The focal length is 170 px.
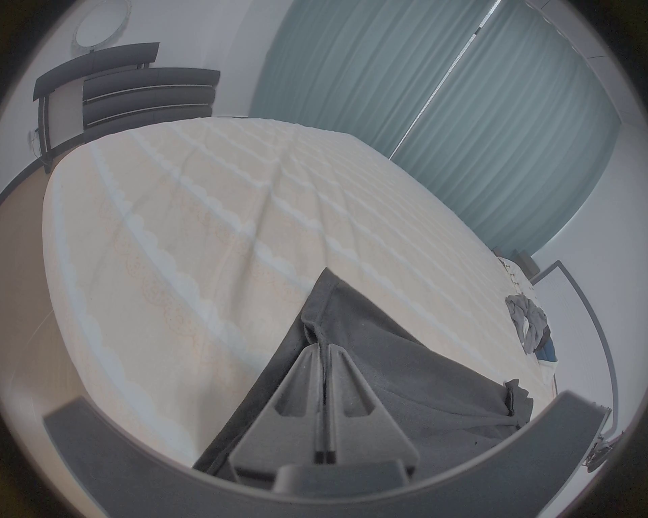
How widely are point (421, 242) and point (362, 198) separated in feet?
0.52

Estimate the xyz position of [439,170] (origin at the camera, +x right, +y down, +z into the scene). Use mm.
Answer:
(964, -731, 1184)

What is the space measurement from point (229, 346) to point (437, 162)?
168.3 centimetres

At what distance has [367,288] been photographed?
0.19 metres

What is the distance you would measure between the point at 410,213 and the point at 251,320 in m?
0.47

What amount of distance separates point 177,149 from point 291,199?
202 mm

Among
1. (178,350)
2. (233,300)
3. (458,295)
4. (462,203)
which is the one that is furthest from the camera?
(462,203)

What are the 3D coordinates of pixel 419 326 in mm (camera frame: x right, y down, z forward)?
(118, 82, 189)

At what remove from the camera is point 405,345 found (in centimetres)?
15.2

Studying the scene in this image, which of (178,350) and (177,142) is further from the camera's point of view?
(177,142)

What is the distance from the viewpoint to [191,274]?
0.11 metres

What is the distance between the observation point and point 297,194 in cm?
24.1

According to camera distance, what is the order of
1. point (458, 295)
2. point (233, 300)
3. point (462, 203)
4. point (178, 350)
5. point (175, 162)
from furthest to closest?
point (462, 203), point (458, 295), point (175, 162), point (233, 300), point (178, 350)

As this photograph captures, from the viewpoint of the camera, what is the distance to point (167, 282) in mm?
101

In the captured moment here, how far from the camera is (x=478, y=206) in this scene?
3.834 feet

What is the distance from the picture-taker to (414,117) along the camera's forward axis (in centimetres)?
104.0

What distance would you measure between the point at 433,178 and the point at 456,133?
42.3cm

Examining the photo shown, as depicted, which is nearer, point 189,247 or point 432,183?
point 189,247

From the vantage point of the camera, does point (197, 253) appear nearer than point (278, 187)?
Yes

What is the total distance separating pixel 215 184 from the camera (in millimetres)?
184

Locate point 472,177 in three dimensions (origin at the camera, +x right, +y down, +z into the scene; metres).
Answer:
(1.224, -0.669, 1.081)

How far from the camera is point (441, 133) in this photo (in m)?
1.02

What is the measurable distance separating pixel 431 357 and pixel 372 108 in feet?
5.56
